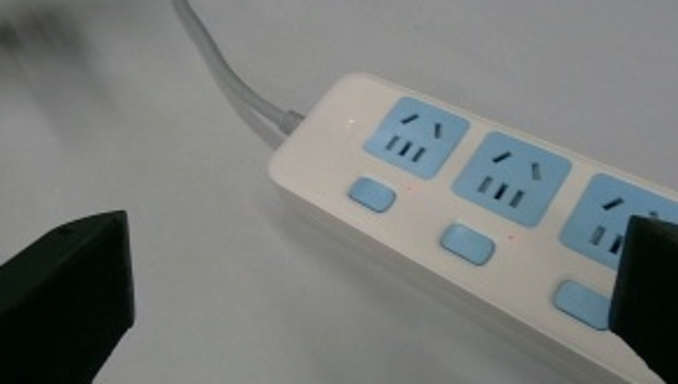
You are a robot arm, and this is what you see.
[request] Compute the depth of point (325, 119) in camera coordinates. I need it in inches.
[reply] Around 8.9 inches.
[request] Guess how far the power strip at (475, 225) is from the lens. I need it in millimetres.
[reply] Around 186 millimetres.
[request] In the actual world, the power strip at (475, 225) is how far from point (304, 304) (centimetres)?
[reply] Around 7.9 centimetres.
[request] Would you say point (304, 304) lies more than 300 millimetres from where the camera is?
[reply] No.
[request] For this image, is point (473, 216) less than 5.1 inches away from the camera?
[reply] No.
